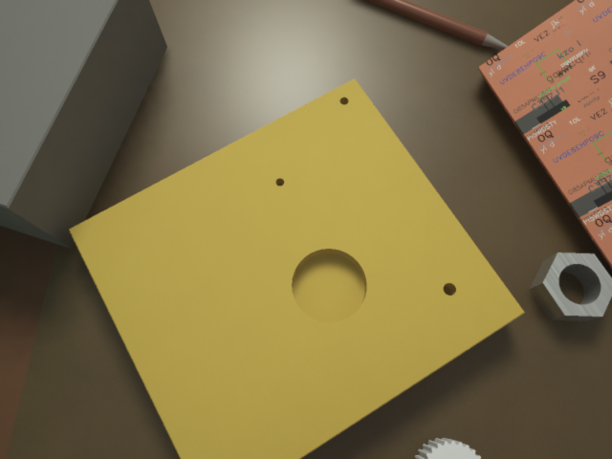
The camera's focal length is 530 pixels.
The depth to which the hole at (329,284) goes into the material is 0.9 cm.
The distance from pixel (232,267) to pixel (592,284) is 18.5 cm.
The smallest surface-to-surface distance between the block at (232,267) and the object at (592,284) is 1.9 cm.
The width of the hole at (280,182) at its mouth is 0.4 cm.
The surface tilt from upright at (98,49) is 1 deg.
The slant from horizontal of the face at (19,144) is 0 deg.
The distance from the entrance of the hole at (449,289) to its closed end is 0.9 cm.
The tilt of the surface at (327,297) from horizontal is 0 deg.
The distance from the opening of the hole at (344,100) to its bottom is 0.7 cm.
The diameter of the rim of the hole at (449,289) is 0.6 cm.
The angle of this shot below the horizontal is 72 deg.
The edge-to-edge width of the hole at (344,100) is 0.5 cm.
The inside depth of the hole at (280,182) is 0.7 cm.
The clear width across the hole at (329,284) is 3.7 cm.
